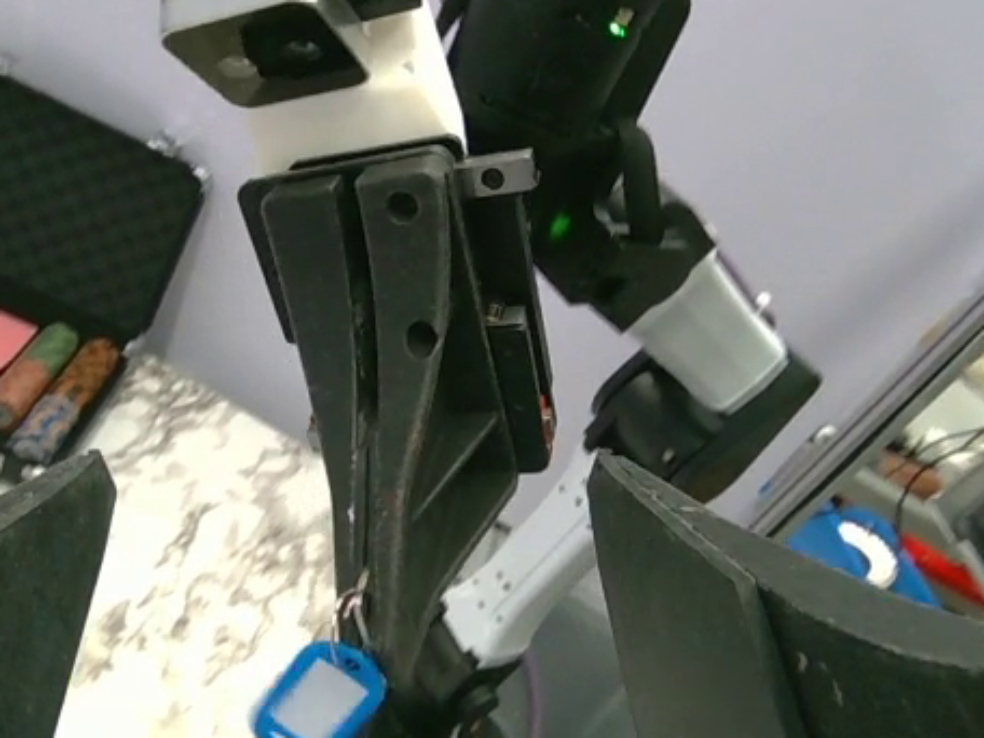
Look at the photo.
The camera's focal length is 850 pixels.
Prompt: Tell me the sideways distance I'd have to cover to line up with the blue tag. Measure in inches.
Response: The arm's lateral step to align the jaws with the blue tag is 0.3 inches to the left.

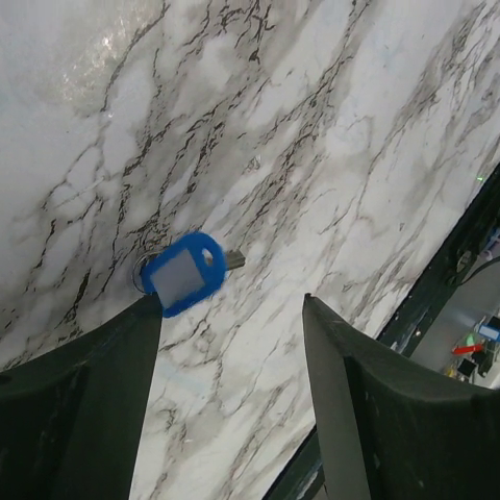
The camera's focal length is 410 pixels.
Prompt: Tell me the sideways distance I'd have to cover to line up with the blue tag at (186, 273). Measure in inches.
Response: The arm's lateral step to align the jaws with the blue tag at (186, 273) is 0.6 inches to the left.

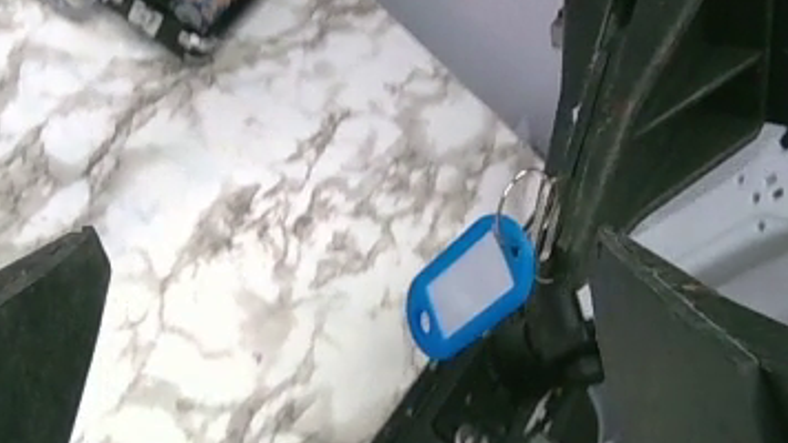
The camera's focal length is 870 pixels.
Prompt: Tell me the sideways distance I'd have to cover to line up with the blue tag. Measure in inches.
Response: The arm's lateral step to align the jaws with the blue tag is 1.1 inches to the right.

